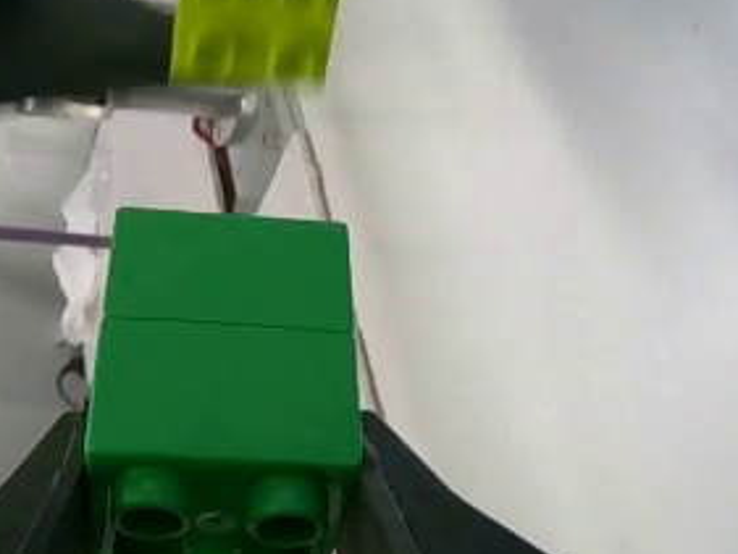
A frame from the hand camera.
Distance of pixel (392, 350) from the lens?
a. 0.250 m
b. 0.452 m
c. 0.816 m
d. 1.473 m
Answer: b
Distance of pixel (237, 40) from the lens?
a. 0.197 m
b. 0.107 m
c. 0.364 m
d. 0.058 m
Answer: a
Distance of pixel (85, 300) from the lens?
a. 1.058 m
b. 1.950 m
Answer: a
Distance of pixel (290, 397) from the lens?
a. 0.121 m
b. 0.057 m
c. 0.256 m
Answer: a
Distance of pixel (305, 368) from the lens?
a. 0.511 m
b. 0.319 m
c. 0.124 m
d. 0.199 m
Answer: c
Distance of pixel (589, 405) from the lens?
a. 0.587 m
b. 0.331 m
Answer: b
